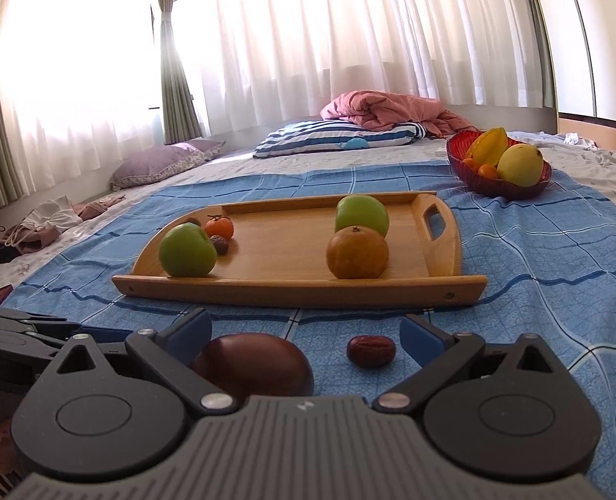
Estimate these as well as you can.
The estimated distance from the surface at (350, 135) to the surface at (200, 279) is 3 ft.
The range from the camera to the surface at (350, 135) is 4 ft.
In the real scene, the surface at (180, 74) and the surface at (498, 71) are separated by 6 ft, point to point.
